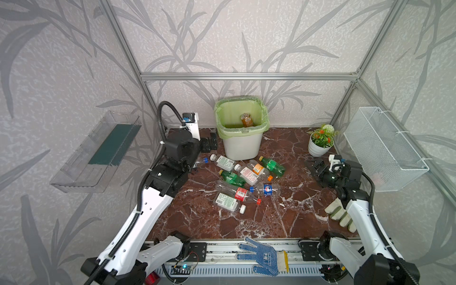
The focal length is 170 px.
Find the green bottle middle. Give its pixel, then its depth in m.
(232, 178), 0.939 m
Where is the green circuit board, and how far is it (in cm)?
(182, 268), 71.5 cm
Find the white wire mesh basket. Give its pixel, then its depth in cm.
(387, 164), 79.1 cm
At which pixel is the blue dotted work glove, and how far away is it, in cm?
(270, 261), 72.5 cm
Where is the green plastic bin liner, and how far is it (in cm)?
(228, 112), 102.4 cm
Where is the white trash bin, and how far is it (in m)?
(241, 148), 1.011 m
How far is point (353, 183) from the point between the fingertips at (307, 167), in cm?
22.0
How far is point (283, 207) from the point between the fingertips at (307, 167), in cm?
24.1
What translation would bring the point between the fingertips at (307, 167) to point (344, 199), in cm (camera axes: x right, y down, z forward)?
3.4, 7.5, -23.0
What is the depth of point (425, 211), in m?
0.644
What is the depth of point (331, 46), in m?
0.878
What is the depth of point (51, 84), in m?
0.529
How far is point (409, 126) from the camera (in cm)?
70.7
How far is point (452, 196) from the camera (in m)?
0.542
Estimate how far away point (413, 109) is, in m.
0.693
